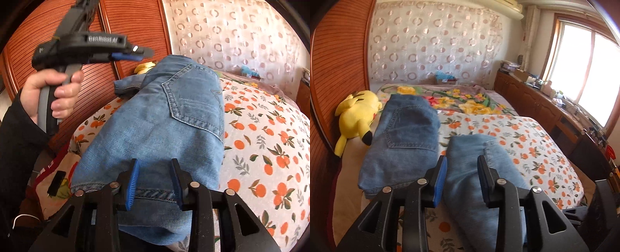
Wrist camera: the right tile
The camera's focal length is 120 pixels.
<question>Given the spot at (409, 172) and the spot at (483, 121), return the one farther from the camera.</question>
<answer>I think the spot at (483, 121).</answer>
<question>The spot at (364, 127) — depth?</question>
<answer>It's about 37.5 centimetres away.</answer>
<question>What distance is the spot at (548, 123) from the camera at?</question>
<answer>It's 116.2 centimetres away.</answer>
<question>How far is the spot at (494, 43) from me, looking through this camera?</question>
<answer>Maybe 158.2 centimetres.</answer>
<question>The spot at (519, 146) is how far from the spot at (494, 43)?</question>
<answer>It comes to 199.3 centimetres.</answer>
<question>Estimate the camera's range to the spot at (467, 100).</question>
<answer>109.4 centimetres from the camera.</answer>
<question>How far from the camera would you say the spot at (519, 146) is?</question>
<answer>About 33.1 centimetres from the camera.</answer>
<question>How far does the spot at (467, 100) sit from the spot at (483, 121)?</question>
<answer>It comes to 73.9 centimetres.</answer>
